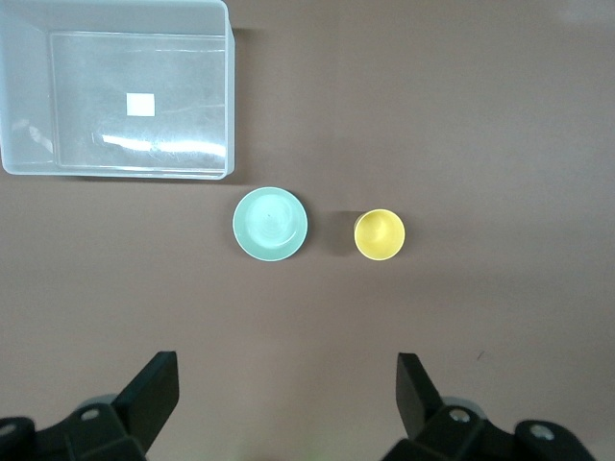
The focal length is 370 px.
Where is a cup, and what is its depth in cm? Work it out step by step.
Location: (379, 228)
Endpoints: (354, 234), (405, 234)
Span in pixels = 405 - 354 = 51 px
Actual span ~ 8.5 cm
Depth = focal length * actual span / span in pixels = 370 * 8.5 / 51 = 61.7 cm
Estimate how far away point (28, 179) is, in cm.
62.1
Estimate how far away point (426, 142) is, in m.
0.621
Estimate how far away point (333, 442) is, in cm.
69.8
